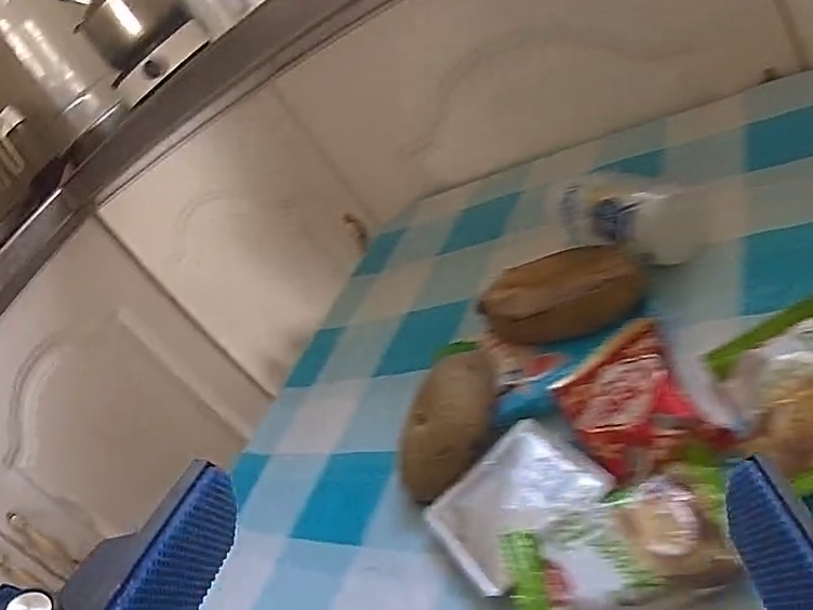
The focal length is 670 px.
Going by the photo, to move the white plastic bottle to where the potato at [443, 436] is, would you go right or left? left
is the potato down or up from the white plastic bottle in the photo? one word answer down
Check this for me: is the white plastic bottle narrower than 8 cm? (Y/N) Y
